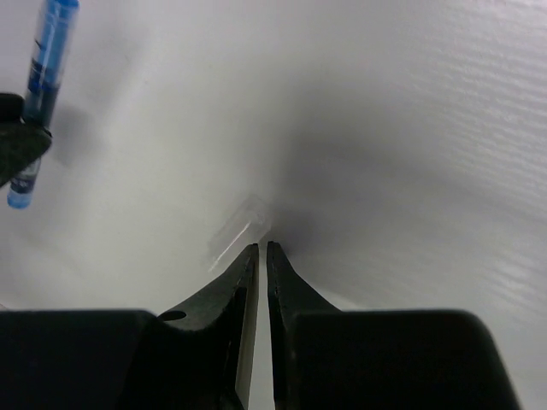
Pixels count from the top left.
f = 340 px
[request] Say whether the arm needs to shift left or right to align with the blue refill.
[reply] left
[request] Say the depth of the blue refill. Use cm.
[reply] 11.0
